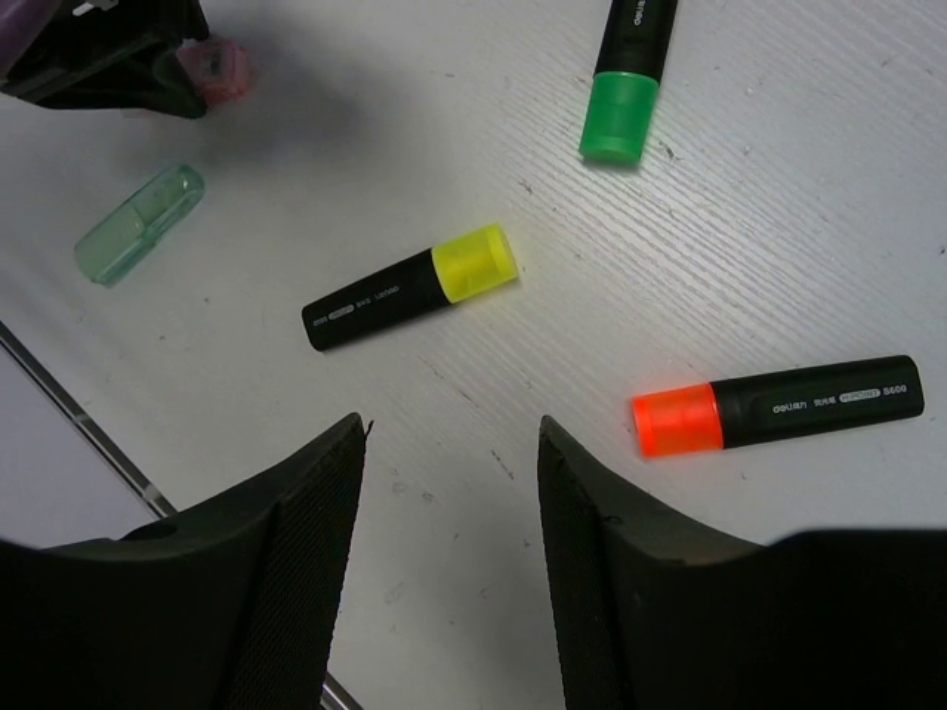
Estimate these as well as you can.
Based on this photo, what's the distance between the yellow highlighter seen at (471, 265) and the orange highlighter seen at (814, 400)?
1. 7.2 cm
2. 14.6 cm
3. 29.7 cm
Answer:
2
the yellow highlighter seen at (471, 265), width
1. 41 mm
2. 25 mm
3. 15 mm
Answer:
2
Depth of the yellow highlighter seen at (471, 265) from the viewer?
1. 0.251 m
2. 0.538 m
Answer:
1
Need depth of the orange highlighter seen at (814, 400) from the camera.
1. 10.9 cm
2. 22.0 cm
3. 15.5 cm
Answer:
2
